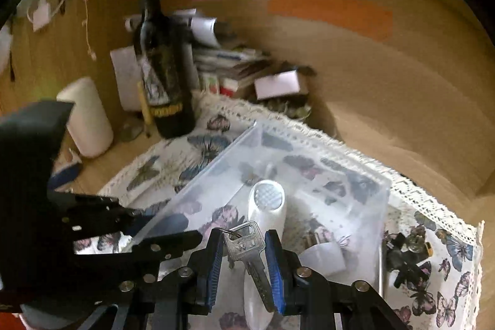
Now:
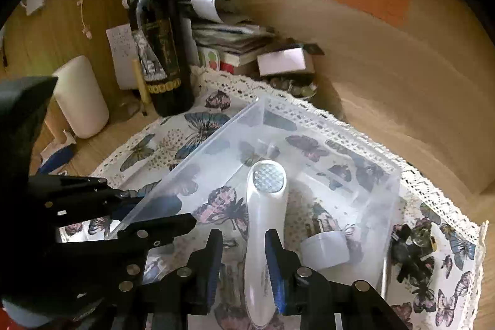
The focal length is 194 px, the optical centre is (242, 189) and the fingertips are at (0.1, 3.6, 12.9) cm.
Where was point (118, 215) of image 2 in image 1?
[131, 231]
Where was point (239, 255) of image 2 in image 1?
[240, 269]
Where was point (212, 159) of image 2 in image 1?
[215, 180]
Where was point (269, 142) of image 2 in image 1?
[267, 163]
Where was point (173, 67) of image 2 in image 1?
[175, 92]
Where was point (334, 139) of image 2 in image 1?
[329, 157]
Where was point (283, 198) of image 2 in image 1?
[281, 214]
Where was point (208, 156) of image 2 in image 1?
[212, 177]
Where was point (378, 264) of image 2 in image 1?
[374, 271]
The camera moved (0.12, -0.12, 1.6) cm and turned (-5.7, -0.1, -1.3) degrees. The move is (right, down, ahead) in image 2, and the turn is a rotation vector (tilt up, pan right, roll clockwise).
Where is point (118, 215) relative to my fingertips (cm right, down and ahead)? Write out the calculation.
Match in image 1: (131, 231)
Lens distortion: too large to triangulate
Depth ≈ 11.7 cm
Right of the camera ≈ -8.8 cm
Down from the camera ≈ 1.9 cm
From the fingertips = (right, down, depth) - fingertips = (-8.8, 1.9, 11.7) - (0.1, 3.6, 12.9) = (-8.9, -1.7, -1.2) cm
If I closed now, would that point be between the fingertips? no
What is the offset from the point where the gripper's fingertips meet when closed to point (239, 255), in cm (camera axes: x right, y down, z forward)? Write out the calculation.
Match in image 1: (240, 269)
Lens distortion: small
Without the rotation = (240, 269) rotated by (5.7, 0.1, 1.3) degrees = (239, 247)
Parallax in y = 247 - 255 = -8 px, too small to triangulate
Depth ≈ 16.9 cm
Right of the camera ≈ -0.3 cm
Down from the camera ≈ 6.0 cm
From the fingertips = (right, down, depth) - fingertips = (-0.3, 6.0, 16.9) - (0.1, 3.6, 12.9) = (-0.4, 2.4, 4.0) cm
If I closed now, would that point be between the fingertips? no
